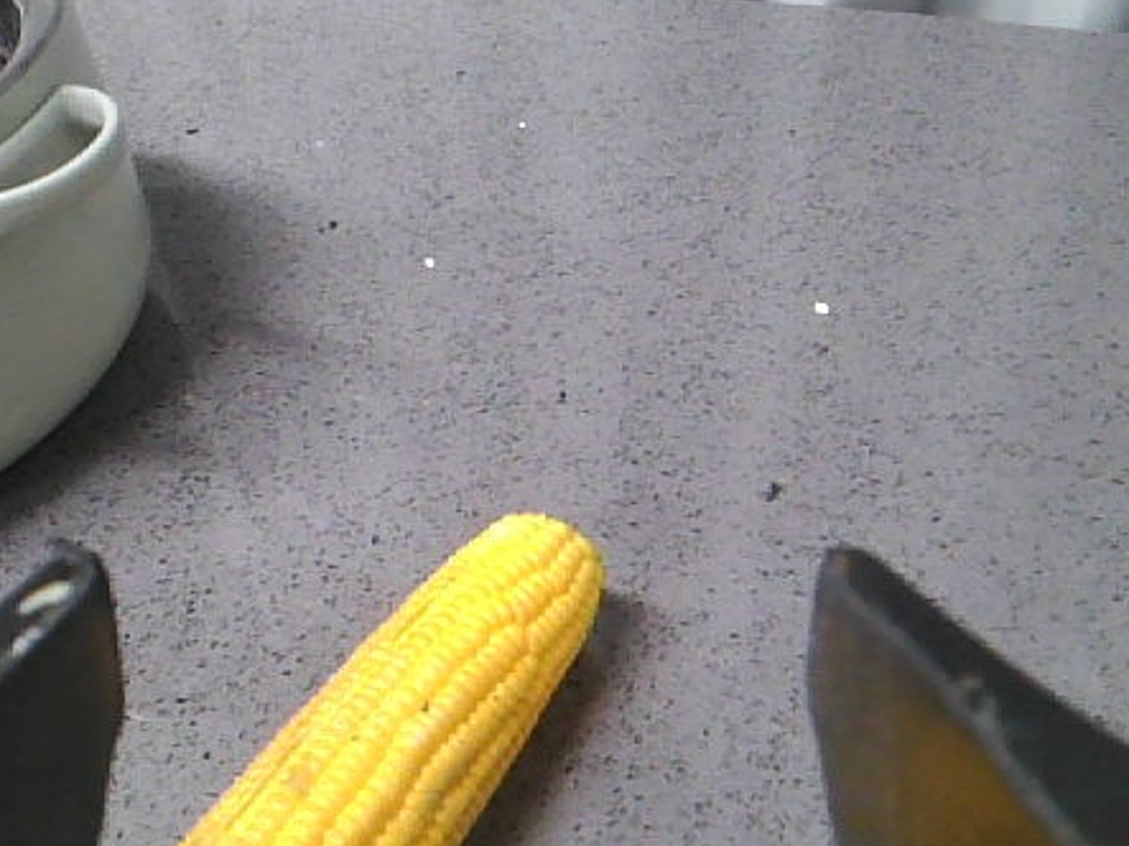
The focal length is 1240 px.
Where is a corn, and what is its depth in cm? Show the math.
Pixel: (340, 824)
Endpoints: (312, 698), (464, 834)
Span in the image = sqrt((464 - 312)^2 + (834 - 698)^2) = 204 px
Actual span: about 4.7 cm
Distance = focal length * actual span / span in the image = 1240 * 4.7 / 204 = 28.6 cm
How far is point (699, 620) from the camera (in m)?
0.358
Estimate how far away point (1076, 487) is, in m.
0.384
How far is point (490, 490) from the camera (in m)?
0.403
